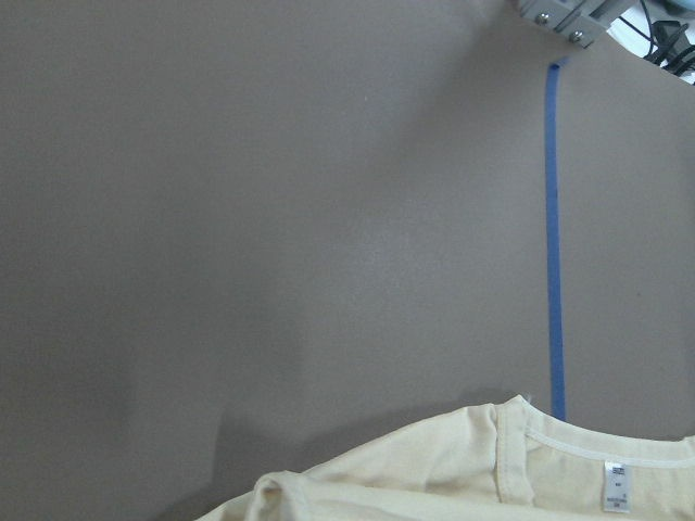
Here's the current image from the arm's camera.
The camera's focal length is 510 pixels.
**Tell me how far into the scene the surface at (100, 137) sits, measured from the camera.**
22.7 centimetres

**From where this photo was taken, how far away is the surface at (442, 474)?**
24.1 centimetres

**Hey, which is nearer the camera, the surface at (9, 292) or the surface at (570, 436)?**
The surface at (9, 292)

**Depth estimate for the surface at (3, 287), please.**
19.6 centimetres

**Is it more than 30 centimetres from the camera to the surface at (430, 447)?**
Nope

